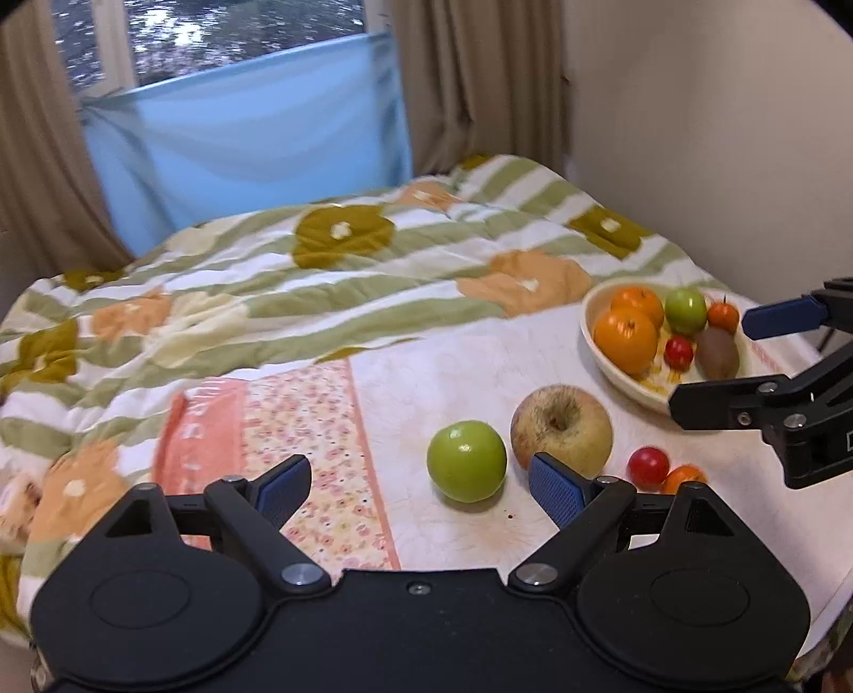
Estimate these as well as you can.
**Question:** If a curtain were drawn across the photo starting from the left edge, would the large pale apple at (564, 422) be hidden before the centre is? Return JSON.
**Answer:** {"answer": "no"}

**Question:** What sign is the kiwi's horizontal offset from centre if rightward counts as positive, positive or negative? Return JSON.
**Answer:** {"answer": "positive"}

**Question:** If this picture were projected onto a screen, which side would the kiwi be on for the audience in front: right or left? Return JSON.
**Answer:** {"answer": "right"}

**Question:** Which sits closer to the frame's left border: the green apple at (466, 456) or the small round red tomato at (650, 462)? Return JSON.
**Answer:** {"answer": "the green apple"}

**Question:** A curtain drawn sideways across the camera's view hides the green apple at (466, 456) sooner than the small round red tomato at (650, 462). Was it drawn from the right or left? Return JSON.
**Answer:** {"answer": "left"}

